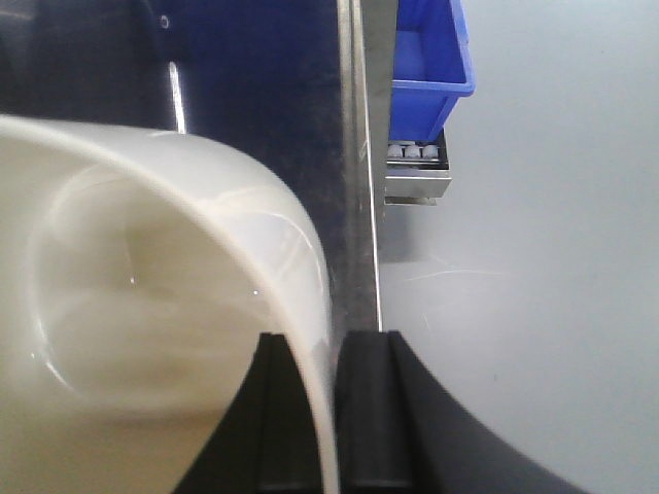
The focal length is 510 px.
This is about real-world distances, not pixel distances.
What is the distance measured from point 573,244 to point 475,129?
1.226ft

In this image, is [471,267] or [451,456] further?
[471,267]

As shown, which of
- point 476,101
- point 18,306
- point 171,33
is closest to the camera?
point 18,306

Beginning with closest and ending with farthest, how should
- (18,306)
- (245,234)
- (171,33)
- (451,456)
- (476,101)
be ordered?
(451,456), (245,234), (18,306), (171,33), (476,101)

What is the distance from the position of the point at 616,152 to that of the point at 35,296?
141.1 cm

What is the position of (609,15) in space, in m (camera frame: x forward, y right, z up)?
(1.527, 0.837, 0.639)

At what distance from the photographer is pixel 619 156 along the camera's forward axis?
128.6 centimetres

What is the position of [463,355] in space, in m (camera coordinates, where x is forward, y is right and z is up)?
(1.078, 0.286, -0.266)

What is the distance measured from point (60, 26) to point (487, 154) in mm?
1066

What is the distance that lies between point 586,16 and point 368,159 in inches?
60.98

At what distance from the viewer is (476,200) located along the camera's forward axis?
4.076 feet

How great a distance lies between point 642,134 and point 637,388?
2.097 ft

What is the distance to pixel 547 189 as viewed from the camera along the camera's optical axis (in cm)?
126.3

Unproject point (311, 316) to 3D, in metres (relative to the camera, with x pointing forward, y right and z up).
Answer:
(0.102, -0.003, -0.017)

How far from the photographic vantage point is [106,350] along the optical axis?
173 millimetres

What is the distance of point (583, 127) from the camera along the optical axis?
1344 mm

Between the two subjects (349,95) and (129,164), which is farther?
(349,95)

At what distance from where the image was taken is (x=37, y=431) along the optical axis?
0.156 m

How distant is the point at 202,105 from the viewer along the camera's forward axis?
37.6 centimetres

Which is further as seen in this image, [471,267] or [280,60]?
[471,267]

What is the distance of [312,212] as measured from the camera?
31.1 centimetres

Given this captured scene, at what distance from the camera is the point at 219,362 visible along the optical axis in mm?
177

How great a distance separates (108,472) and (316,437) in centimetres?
10.1
